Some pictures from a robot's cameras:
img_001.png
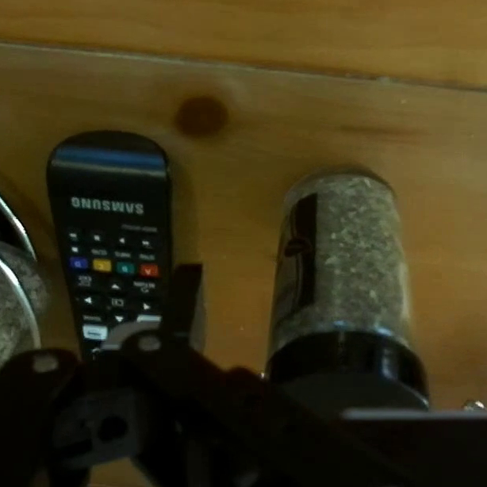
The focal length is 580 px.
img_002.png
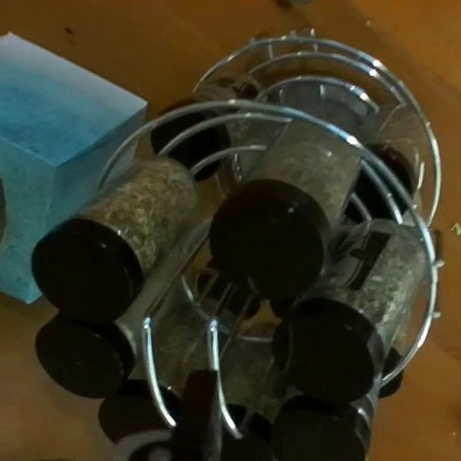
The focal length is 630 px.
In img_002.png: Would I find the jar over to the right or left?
Left
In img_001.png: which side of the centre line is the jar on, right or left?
Right
